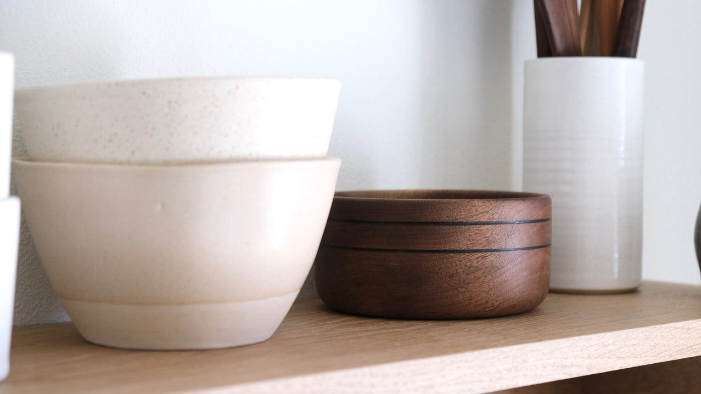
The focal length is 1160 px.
For a 6 cm opening, is the white ceramic vase at (x=588, y=167) narrow enough? Answer yes or no. no
How long would the white ceramic vase at (x=588, y=167) be if I held it up to a ruler? 17.1 cm
Quick question, how long is the dark wood bowl at (x=435, y=254)? 13.9 cm
I need the length of the speckled ceramic bowl at (x=178, y=120). 15.7 cm
What is the depth value of the cream ceramic bowl at (x=176, y=246)? 58.1 cm
